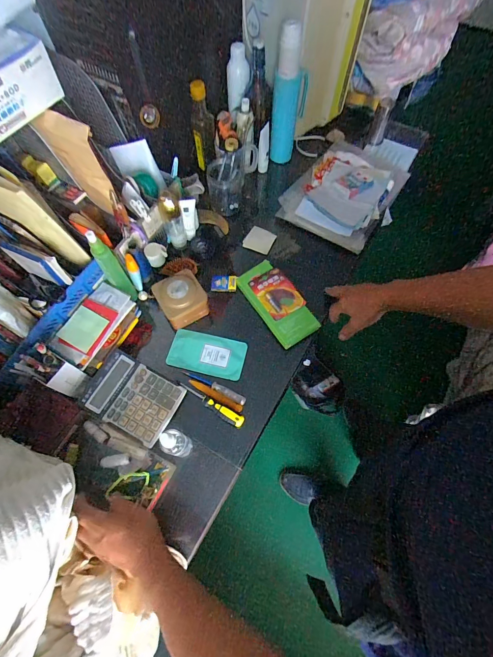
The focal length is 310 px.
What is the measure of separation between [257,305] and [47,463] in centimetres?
48.8

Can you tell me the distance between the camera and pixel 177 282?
678 mm

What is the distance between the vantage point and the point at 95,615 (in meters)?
0.39

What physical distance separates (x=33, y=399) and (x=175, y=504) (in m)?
0.32

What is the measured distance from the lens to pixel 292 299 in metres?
0.70

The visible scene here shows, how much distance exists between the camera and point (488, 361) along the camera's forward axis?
0.88 meters

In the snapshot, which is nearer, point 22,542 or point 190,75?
point 22,542

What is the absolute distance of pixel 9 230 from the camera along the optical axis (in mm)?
573

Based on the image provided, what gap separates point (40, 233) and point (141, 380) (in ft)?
1.10

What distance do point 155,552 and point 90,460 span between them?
0.25 meters

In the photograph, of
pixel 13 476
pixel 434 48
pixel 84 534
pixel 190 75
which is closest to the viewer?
pixel 13 476

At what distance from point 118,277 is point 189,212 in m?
0.23

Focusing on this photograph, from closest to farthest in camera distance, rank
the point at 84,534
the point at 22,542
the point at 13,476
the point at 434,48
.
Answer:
the point at 22,542 → the point at 13,476 → the point at 84,534 → the point at 434,48

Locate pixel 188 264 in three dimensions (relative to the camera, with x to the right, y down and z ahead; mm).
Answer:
(-144, -156, 776)

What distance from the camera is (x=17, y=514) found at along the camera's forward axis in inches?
13.23

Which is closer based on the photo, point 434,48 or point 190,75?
point 190,75

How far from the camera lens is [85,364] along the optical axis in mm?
612

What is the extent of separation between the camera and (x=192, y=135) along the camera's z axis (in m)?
0.80

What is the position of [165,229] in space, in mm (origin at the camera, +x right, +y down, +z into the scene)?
(-194, -234, 747)

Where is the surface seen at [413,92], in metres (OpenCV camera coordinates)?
(0.522, -0.740, 1.021)

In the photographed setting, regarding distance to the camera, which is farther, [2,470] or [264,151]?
[264,151]

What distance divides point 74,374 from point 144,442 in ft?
0.61

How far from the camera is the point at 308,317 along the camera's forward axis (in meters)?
0.68
